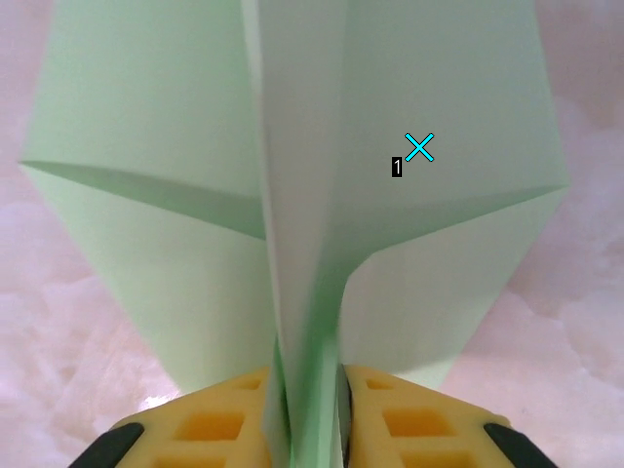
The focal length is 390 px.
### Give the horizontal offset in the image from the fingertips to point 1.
Around 2.6 cm to the right.

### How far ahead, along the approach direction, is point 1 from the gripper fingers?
About 2.5 cm.

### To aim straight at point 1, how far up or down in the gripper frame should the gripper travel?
It's 5.2 cm up.

